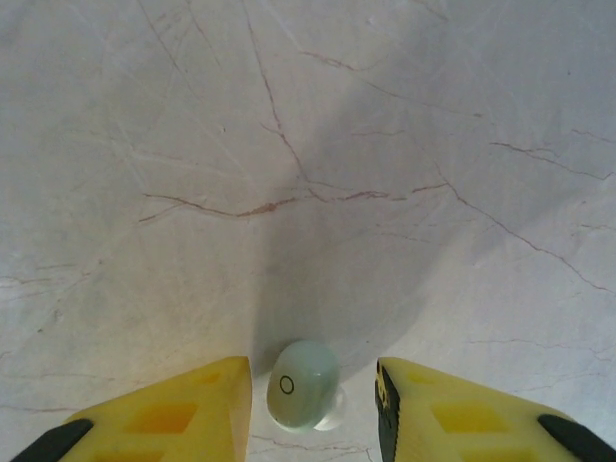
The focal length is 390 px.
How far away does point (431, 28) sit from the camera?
3.17 inches

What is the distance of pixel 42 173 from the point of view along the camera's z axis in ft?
0.212

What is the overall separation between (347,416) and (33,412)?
0.255 feet

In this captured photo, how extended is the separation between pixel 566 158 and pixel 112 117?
0.373ft

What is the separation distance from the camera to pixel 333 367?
0.289ft

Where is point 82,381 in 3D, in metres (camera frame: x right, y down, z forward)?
(-0.046, 0.031, 0.080)

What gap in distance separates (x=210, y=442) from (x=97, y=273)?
37mm

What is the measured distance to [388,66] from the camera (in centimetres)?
8.0

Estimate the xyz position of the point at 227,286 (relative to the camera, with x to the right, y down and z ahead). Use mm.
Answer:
(-17, 12, 85)

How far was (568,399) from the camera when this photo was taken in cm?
16.0

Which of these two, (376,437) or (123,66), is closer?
(123,66)

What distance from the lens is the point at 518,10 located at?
8.6cm

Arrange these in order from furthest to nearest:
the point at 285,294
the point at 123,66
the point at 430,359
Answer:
the point at 430,359 > the point at 285,294 > the point at 123,66

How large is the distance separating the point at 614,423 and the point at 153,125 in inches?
9.28

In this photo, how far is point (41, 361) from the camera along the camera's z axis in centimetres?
7.6

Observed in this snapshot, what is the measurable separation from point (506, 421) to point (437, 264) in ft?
0.157

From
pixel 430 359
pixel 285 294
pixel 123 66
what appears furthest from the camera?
pixel 430 359

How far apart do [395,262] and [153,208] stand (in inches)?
2.31

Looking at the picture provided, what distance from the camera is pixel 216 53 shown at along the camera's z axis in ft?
0.222

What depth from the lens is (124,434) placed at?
6.0 cm

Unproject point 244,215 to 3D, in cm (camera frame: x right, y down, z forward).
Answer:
(-1.3, -0.3, 8.0)

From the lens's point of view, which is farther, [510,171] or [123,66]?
[510,171]
